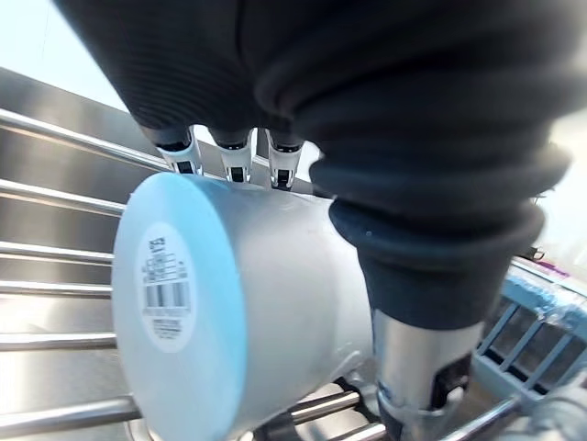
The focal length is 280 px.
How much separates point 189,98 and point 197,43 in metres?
0.02

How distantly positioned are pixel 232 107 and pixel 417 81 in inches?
1.96

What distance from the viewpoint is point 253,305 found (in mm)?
74

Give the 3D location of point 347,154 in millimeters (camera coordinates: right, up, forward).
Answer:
(10, 16, 62)

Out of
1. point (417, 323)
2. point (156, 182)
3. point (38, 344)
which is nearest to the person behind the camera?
point (417, 323)

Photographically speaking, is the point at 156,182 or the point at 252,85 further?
the point at 156,182

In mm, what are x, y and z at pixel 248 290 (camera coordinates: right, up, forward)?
(-14, -17, 74)

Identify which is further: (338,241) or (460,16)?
(338,241)

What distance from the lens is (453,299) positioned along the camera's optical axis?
64 mm

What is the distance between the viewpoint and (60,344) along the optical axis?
147 millimetres

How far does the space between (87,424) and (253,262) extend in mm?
112

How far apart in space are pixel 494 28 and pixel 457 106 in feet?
0.04

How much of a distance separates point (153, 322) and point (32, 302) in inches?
5.61

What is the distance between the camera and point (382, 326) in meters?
0.08

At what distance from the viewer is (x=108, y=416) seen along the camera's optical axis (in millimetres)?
120

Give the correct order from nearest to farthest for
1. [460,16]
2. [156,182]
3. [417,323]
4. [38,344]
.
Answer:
[460,16]
[417,323]
[156,182]
[38,344]

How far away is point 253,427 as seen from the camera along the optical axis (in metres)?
0.08

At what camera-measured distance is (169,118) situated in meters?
0.09

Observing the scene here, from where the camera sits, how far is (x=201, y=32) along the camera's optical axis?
0.189 ft

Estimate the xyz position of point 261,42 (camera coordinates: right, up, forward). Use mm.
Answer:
(-8, 37, 56)

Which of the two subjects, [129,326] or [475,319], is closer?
[475,319]

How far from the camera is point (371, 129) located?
5.6 centimetres

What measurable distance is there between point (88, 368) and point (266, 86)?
163 millimetres
